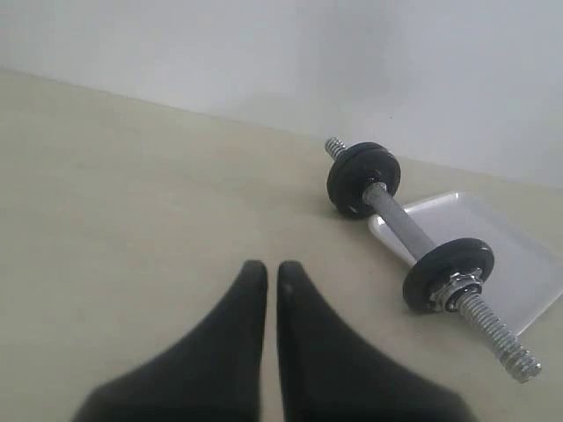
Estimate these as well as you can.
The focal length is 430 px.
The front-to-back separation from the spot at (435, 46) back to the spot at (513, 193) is 6 in.
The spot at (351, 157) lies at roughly 20 in from the camera.
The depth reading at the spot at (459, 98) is 27 in.
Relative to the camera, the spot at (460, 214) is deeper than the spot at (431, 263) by 10 in.
